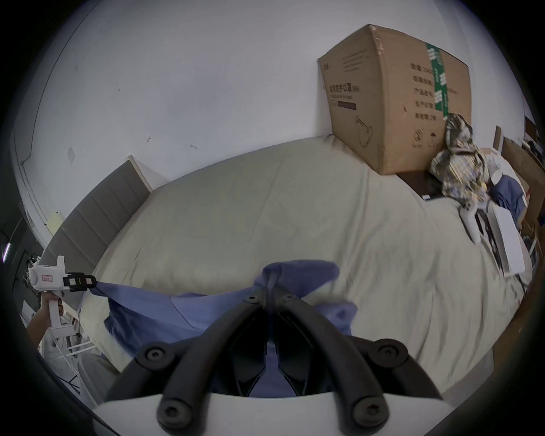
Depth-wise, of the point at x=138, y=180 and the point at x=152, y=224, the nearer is the point at x=152, y=224.
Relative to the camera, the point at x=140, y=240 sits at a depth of 57 cm.
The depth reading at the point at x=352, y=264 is 28 cm.
